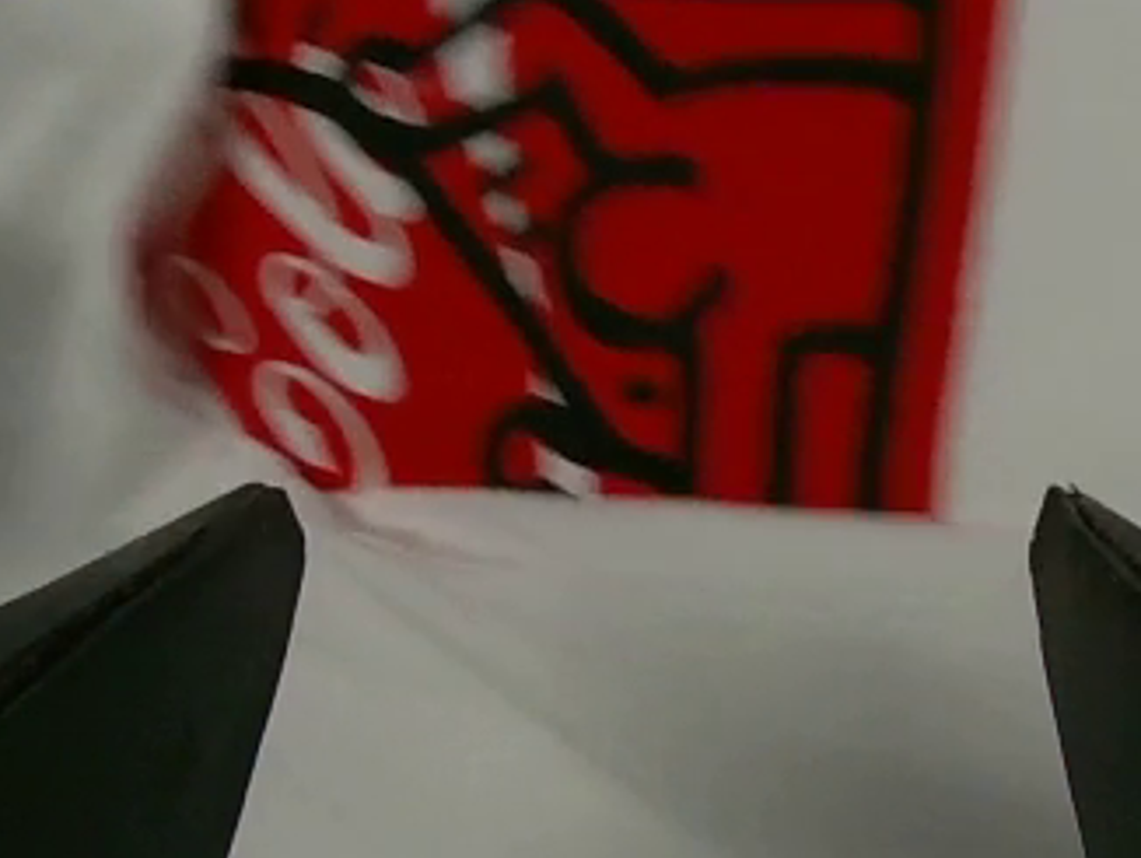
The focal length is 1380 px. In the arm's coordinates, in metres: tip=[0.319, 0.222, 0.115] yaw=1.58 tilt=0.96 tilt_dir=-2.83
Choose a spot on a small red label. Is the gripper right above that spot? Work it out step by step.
Small red label: at (586, 204)
Spot straight below the gripper: (916, 475)
Error right in the image ≈ -0.066 m
Error up in the image ≈ 0.051 m
Image right, in the arm's axes = (cos(yaw), sin(yaw)) = (cos(1.58), sin(1.58)) = (-0.009, 1.000)
Image up, in the arm's axes = (-sin(yaw), cos(yaw)) = (-1.000, -0.009)
Move = error right × image right + error up × image up = -0.066 × (-0.009, 1.000) + 0.051 × (-1.000, -0.009) = (-0.050, -0.066) m
New position = tip + move = (0.319, 0.222) + (-0.050, -0.066) = (0.269, 0.156) m
Length of the move = √((-0.050)² + (-0.066)²) = 0.083 m
Lined up (within 0.02 m)? 0.083 ≥ 0.02, so no
